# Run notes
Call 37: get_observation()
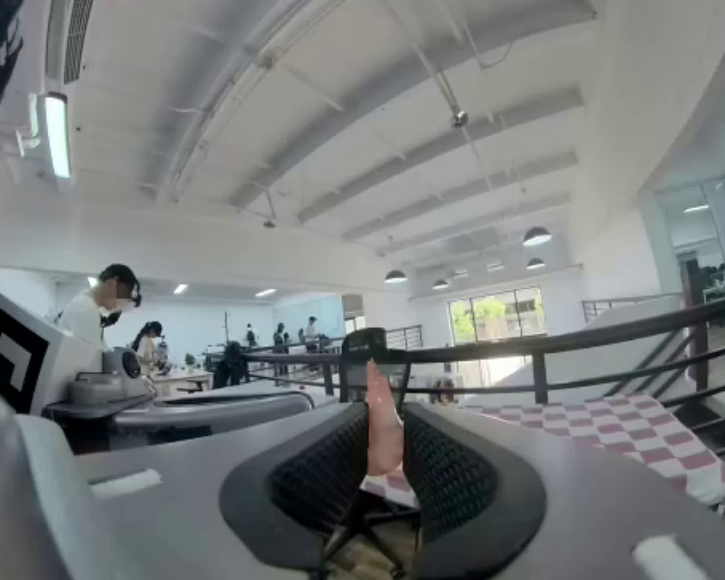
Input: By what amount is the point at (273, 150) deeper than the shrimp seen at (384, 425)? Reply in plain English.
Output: The depth offset of the point at (273, 150) relative to the shrimp seen at (384, 425) is 290 cm.
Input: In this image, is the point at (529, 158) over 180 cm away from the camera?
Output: yes
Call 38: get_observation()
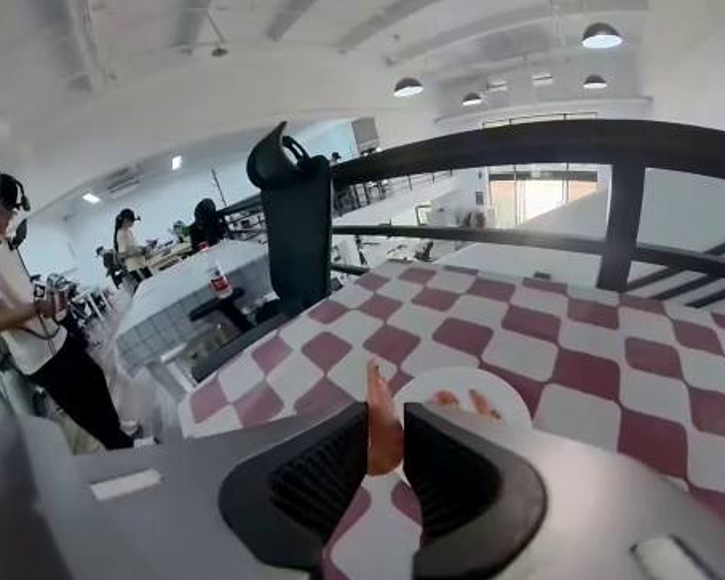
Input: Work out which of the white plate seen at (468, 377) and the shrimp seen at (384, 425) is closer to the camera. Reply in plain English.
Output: Of the two, the white plate seen at (468, 377) and the shrimp seen at (384, 425), the one nearest the camera is the shrimp.
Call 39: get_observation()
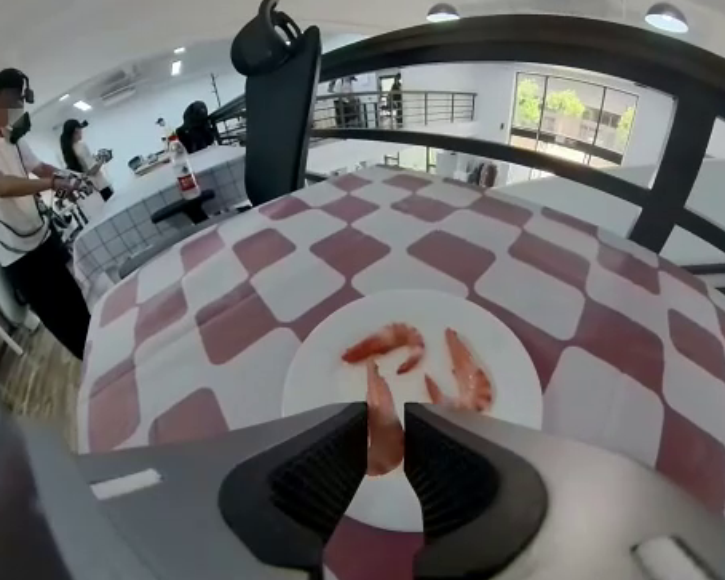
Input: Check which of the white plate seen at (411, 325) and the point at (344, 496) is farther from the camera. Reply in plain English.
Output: Of the white plate seen at (411, 325) and the point at (344, 496), the one with the larger depth is the white plate seen at (411, 325).
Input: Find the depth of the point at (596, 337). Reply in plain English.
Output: The camera's distance to the point at (596, 337) comes out to 14 cm.
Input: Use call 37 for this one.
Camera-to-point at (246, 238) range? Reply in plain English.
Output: The point at (246, 238) lies at roughly 432 cm from the camera.
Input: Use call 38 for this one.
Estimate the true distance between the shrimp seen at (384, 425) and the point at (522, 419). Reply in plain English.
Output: The shrimp seen at (384, 425) and the point at (522, 419) are 19 cm apart.
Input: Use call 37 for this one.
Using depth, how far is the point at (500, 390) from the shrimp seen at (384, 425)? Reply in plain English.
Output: The actual distance between the point at (500, 390) and the shrimp seen at (384, 425) is close to 122 cm.
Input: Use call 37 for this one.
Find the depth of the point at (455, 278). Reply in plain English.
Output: The estimated depth of the point at (455, 278) from the camera is 574 cm.
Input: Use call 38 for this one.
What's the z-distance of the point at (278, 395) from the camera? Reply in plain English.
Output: The photo places the point at (278, 395) at a depth of 33 cm.
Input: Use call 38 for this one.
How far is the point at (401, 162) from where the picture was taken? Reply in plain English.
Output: The estimated depth of the point at (401, 162) from the camera is 55 cm.
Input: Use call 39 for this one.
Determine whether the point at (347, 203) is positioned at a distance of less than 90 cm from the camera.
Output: yes
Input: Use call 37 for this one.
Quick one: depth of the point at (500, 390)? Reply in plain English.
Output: From where the picture was taken, the point at (500, 390) is about 103 cm away.
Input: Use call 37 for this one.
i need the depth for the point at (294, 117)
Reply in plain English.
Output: The camera is separated from the point at (294, 117) by 251 cm.
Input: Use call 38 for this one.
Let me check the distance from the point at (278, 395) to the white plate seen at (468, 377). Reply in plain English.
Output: A string stretched from the point at (278, 395) to the white plate seen at (468, 377) would measure 26 cm.
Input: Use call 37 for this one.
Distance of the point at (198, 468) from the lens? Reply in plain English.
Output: The range from the camera to the point at (198, 468) is 5 cm.
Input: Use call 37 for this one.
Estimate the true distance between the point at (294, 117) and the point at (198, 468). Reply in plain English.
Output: The distance from the point at (294, 117) to the point at (198, 468) is 334 cm.
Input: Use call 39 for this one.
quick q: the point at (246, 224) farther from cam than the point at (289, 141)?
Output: no
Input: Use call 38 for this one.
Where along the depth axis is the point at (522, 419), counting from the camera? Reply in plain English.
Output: The point at (522, 419) sits 19 cm from the camera.
